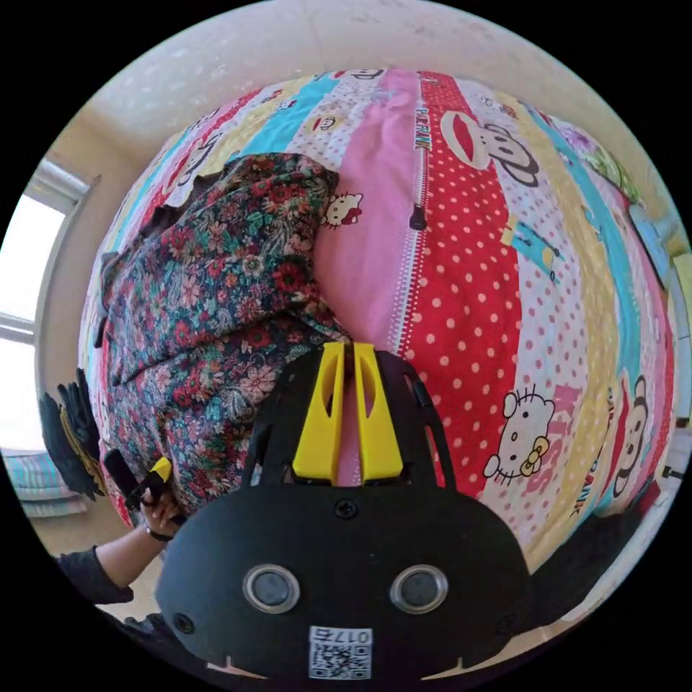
Please compute the straight-line distance between the spot at (x=213, y=475) and the spot at (x=223, y=238). In centimeters, please. Roughly is fine. Leave out the unit.
Answer:
25
How much further from the lens than the spot at (x=412, y=454) is the spot at (x=213, y=475) in centimeters? Roughly is fine. Leave out the unit.
Answer:
10
The spot at (x=513, y=347) and the spot at (x=223, y=238): which of them is farther from the lens?
Answer:
spot at (x=223, y=238)
